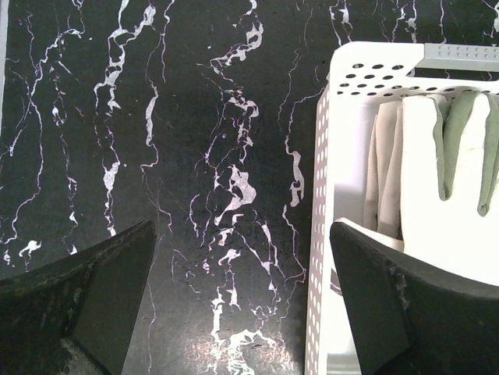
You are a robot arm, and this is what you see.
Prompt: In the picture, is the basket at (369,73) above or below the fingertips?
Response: In the picture, the basket at (369,73) is above the fingertips.

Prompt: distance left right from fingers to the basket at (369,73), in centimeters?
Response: 9.7 cm to the right, more or less.

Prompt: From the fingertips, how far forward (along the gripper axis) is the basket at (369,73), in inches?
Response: 5.4 in ahead.

